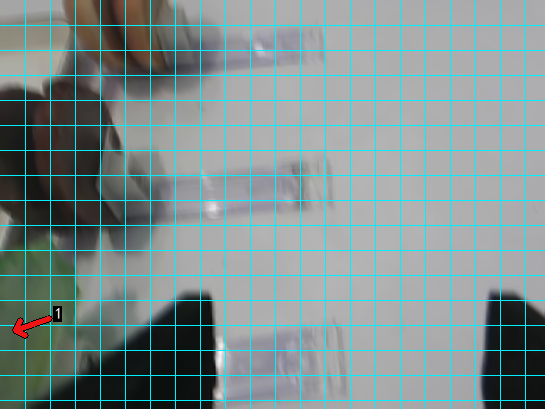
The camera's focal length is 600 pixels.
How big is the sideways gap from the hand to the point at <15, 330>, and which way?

Something like 14.7 cm left.

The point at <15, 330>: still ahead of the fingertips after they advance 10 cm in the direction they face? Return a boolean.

true

